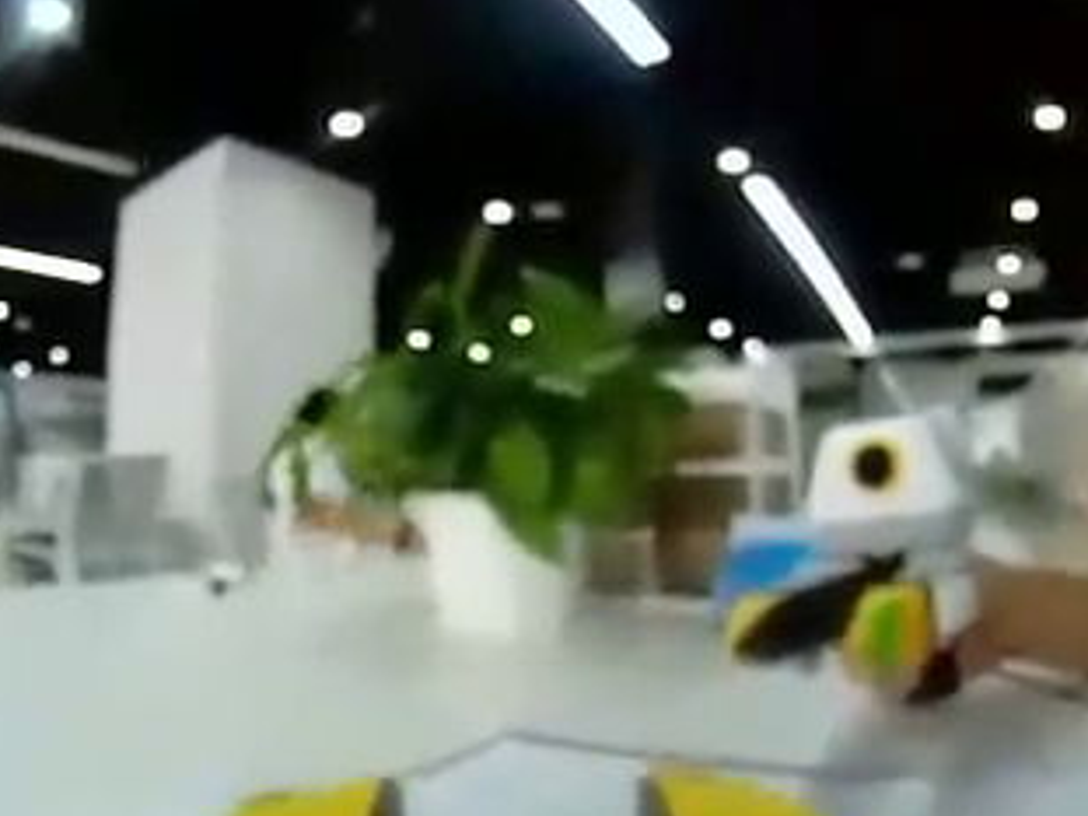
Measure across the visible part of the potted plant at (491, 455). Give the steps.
True span: about 26.7 cm
Endpoints: (419, 531), (625, 316)
Apparent span = sqrt((625 - 419)^2 + (531 - 316)^2) = 298 px
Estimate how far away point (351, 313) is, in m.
3.83
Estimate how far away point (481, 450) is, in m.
0.60
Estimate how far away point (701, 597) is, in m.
0.75
